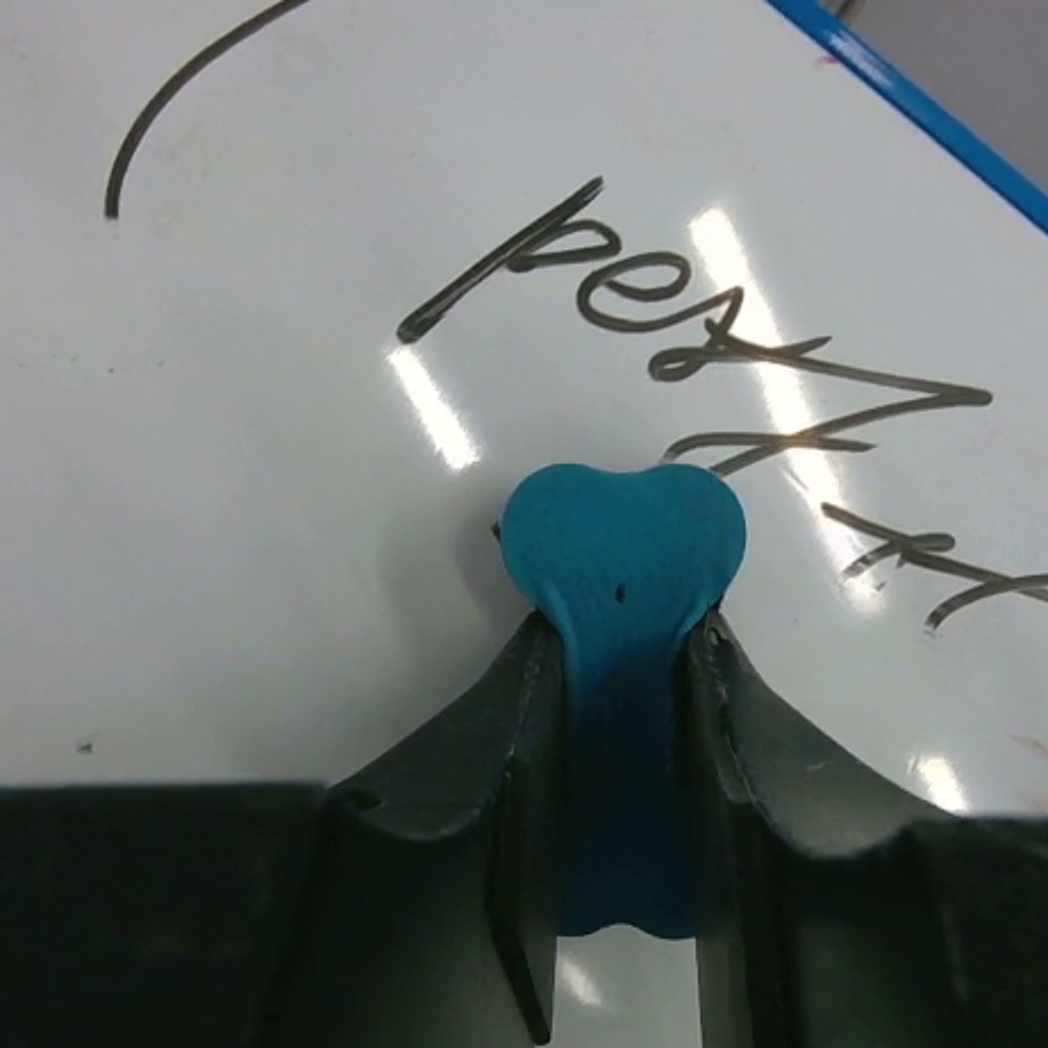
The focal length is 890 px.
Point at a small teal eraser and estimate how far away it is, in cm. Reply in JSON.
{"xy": [621, 658], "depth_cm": 12.5}
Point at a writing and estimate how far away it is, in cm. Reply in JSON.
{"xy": [746, 360], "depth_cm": 16.2}
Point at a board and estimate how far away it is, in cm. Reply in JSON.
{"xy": [339, 428], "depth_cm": 15.2}
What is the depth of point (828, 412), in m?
0.164
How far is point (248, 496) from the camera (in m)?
0.150
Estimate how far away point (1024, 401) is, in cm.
17.0
